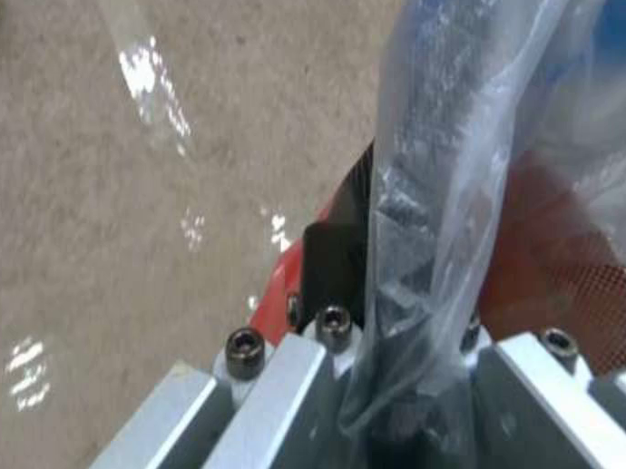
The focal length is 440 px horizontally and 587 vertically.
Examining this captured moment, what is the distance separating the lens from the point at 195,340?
0.42 meters

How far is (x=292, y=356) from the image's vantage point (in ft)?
0.28

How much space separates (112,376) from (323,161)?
0.27 meters

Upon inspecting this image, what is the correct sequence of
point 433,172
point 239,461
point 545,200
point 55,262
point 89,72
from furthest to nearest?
point 89,72 > point 55,262 > point 545,200 > point 433,172 > point 239,461

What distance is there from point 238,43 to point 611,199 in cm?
46.6

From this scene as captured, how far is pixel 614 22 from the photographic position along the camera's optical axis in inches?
4.91

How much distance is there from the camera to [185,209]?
45.8cm

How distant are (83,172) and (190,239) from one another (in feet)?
0.39

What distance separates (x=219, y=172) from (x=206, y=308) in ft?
0.37

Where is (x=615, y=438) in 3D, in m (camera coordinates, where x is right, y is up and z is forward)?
(0.045, -0.023, 0.065)

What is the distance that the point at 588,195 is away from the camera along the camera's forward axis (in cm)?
14.9

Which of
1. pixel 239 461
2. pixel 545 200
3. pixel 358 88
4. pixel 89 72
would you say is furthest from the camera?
pixel 358 88

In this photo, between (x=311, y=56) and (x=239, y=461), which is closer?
(x=239, y=461)

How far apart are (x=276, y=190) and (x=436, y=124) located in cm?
39.8

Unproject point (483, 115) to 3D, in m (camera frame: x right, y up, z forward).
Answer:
(0.035, 0.018, 0.088)

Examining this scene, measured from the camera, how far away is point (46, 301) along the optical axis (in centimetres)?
40.5

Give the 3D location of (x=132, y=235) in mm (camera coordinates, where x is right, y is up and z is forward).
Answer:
(-176, -1, 439)

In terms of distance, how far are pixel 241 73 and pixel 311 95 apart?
0.279 feet

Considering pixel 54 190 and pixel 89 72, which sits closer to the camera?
pixel 54 190

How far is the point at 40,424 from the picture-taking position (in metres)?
0.37

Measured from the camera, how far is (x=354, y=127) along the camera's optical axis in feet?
1.74

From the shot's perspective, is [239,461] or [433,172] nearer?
[239,461]

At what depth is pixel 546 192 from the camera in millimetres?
151
